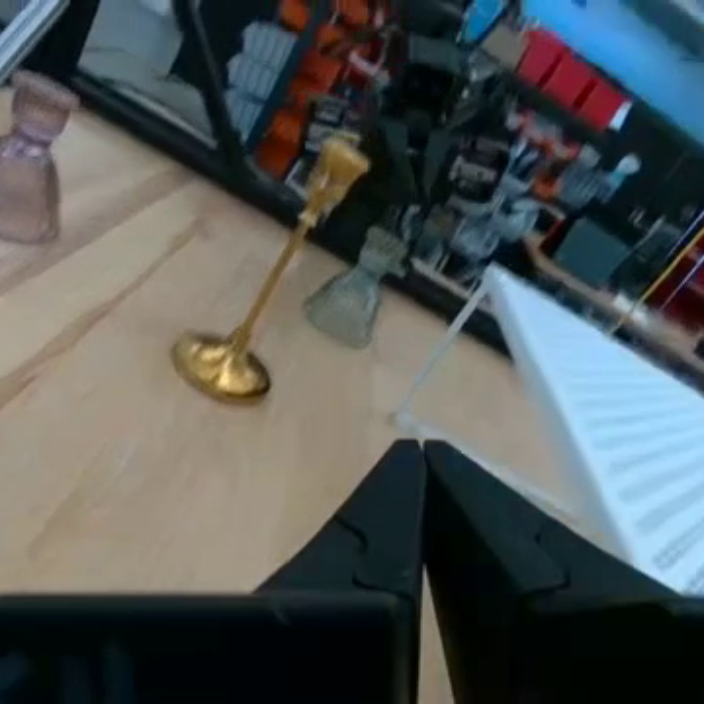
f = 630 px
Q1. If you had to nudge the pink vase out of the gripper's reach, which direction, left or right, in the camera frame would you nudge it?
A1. left

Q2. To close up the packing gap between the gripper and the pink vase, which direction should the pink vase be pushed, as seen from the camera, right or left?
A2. right

